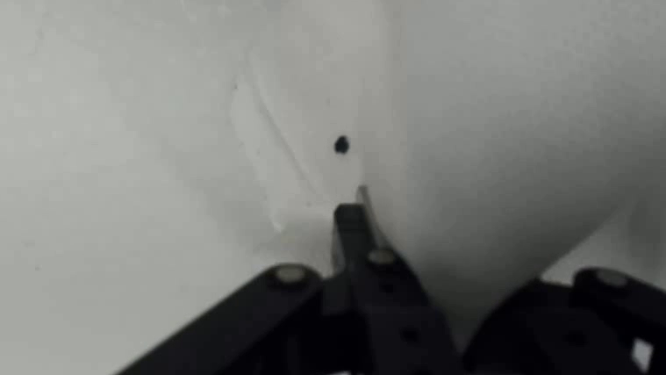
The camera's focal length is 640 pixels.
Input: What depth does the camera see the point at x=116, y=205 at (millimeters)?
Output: 246 millimeters.
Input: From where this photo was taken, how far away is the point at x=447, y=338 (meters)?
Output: 0.098 meters.
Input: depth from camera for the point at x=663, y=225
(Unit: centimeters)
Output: 19.4 centimeters.
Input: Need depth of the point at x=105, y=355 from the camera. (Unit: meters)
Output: 0.280 meters.
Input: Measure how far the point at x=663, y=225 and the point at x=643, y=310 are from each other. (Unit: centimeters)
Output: 8.6 centimeters.
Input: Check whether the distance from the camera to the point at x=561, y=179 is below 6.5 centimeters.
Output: No.
